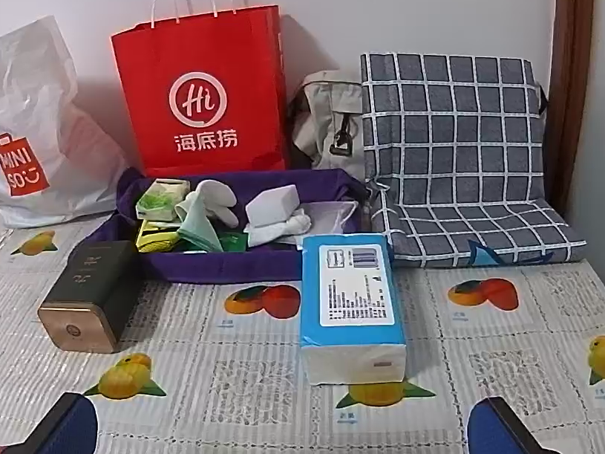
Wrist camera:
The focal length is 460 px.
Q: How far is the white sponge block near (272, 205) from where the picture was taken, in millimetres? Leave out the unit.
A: 577
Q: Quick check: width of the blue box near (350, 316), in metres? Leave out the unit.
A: 0.087
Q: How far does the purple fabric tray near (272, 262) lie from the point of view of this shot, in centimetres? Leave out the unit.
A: 51.7
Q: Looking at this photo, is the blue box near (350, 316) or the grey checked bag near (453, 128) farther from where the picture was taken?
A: grey checked bag
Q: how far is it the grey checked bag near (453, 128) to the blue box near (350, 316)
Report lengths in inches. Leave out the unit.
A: 13.4
